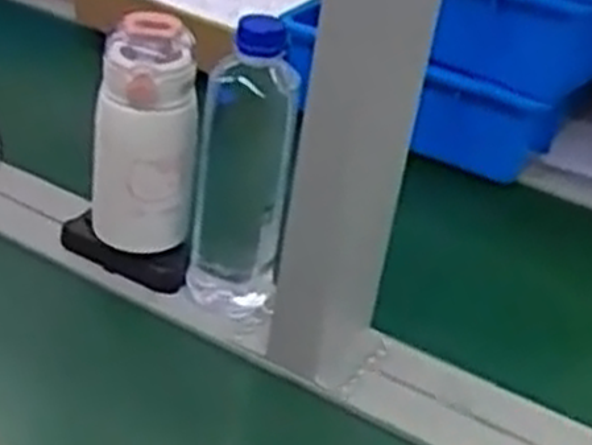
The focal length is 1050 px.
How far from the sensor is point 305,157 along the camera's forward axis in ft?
2.435

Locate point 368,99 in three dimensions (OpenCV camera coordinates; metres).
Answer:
(0.047, -0.082, 0.715)

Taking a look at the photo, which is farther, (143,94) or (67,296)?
(67,296)

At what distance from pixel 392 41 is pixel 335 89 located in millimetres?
51

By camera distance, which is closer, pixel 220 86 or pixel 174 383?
pixel 220 86

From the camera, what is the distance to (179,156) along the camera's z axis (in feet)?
2.361

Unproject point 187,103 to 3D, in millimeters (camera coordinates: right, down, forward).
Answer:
(-73, -79, 702)

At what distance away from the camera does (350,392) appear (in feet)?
2.352

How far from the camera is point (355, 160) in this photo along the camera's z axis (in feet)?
2.457

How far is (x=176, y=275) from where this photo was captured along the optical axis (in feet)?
2.570

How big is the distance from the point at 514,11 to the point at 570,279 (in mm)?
254

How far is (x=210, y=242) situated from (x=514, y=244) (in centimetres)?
34.2

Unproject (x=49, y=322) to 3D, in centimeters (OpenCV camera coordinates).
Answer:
(-20.7, 8.4, 86.5)

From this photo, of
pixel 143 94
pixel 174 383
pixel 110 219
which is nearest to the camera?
pixel 143 94

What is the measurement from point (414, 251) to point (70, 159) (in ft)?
1.628

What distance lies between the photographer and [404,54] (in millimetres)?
691

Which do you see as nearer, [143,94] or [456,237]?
[143,94]

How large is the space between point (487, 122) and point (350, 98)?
0.790 feet

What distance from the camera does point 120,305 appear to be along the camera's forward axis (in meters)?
0.808

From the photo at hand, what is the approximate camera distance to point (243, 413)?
910mm

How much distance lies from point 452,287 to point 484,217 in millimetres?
73

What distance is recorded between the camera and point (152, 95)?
68.2cm

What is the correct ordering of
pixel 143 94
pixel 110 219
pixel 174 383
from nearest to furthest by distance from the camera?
pixel 143 94
pixel 110 219
pixel 174 383
